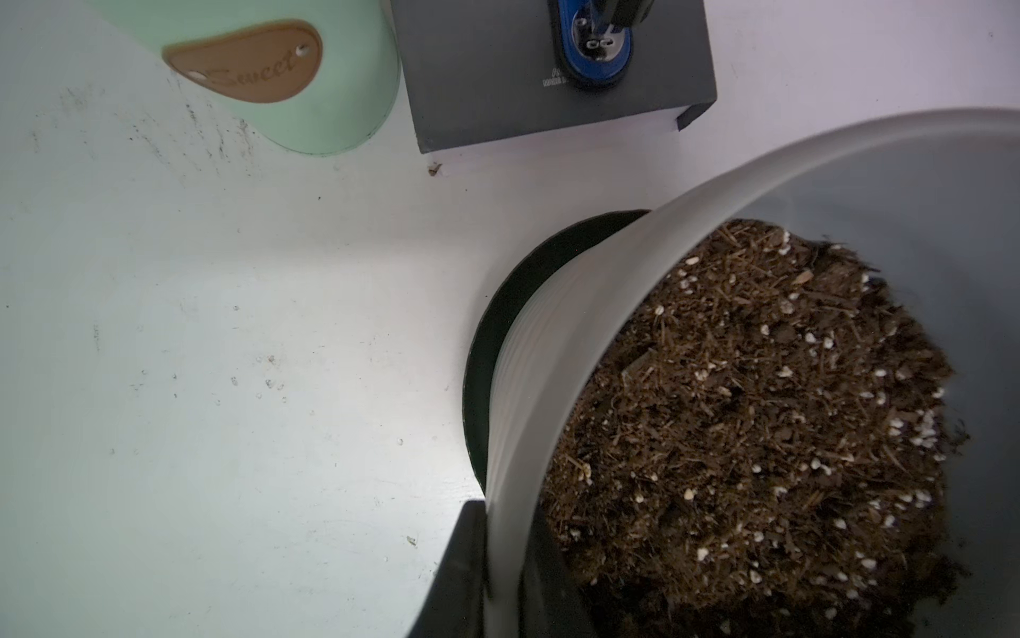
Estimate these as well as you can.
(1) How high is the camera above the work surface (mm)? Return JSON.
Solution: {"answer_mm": 240}
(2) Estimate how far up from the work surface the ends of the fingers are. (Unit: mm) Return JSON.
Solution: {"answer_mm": 148}
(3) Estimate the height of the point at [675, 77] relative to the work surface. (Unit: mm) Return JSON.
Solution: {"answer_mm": 41}
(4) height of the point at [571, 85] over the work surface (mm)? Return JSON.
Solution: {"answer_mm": 42}
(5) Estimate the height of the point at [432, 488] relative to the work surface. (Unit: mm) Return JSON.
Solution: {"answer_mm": 0}
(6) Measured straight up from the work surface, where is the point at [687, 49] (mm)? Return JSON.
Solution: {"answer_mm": 41}
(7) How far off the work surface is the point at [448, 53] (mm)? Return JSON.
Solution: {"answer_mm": 43}
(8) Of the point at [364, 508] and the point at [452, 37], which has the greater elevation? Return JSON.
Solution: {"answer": "point at [452, 37]"}
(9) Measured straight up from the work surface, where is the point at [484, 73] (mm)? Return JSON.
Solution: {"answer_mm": 42}
